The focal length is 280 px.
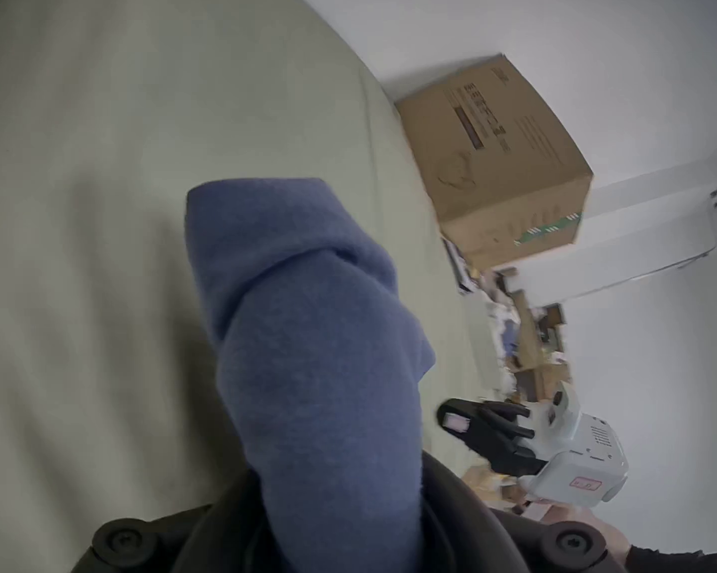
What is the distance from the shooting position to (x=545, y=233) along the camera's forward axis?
81.3 centimetres

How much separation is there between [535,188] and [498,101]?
378mm

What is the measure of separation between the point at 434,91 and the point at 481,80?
0.630 feet

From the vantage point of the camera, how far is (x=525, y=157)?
0.71 metres

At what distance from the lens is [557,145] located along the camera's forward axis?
2.159ft

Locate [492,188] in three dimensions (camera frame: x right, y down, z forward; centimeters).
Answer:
(39.4, -29.5, 75.4)

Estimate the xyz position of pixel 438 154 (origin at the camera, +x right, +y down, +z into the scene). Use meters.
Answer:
(0.267, -0.444, 0.871)

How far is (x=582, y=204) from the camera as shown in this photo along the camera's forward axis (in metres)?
0.68

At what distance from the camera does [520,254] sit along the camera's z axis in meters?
0.94

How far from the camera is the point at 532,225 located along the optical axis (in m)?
0.78

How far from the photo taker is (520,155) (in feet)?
2.37

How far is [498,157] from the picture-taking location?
0.76 metres

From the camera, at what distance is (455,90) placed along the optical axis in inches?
34.86

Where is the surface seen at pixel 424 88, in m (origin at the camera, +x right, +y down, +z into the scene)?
(0.251, -0.760, 0.905)
